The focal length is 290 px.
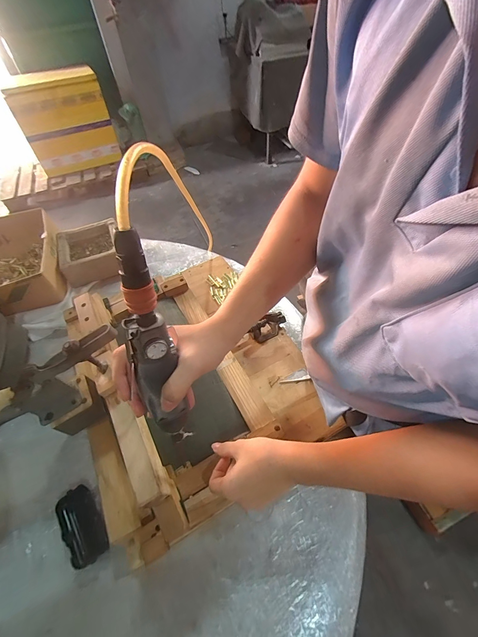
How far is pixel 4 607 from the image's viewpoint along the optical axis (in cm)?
41.7

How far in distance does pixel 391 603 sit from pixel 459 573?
0.253 metres

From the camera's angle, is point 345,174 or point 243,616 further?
point 243,616

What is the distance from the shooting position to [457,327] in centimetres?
17.2

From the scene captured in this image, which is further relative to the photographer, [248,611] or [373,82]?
[248,611]

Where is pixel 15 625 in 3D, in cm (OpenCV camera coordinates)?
(-30.9, 42.4, 40.4)

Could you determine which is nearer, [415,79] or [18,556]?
[415,79]

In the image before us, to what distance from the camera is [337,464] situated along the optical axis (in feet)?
1.116

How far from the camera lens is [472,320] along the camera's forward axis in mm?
161

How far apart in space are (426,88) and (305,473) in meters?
0.372

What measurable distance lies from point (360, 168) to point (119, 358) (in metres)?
0.281

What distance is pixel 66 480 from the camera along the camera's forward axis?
1.696ft

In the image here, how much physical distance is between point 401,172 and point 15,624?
694 millimetres

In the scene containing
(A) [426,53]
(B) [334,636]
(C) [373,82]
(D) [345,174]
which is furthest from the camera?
(B) [334,636]

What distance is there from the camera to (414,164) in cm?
17.3

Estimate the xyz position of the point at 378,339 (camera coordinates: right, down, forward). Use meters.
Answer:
(0.120, 0.018, 0.252)

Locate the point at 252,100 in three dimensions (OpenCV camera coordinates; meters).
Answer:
(0.110, -1.719, 2.306)

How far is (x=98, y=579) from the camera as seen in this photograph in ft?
1.420

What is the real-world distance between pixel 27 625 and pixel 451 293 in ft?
2.138

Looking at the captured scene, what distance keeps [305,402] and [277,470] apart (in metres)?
0.207

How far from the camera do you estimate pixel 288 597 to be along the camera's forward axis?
405 millimetres

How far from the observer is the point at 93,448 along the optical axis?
494 millimetres

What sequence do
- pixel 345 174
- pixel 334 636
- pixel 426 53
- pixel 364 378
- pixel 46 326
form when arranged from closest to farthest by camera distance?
pixel 426 53
pixel 345 174
pixel 364 378
pixel 334 636
pixel 46 326
